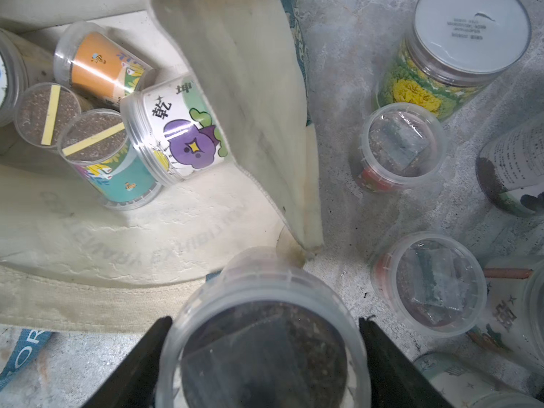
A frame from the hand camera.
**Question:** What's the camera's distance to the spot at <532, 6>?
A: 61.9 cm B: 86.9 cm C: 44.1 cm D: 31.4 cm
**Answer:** D

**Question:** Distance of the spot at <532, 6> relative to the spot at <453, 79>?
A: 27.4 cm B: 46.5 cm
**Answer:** A

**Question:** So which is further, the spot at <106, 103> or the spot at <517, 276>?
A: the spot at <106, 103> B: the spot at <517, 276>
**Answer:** A

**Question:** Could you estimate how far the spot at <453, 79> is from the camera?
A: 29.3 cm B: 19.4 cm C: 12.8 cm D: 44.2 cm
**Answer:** B

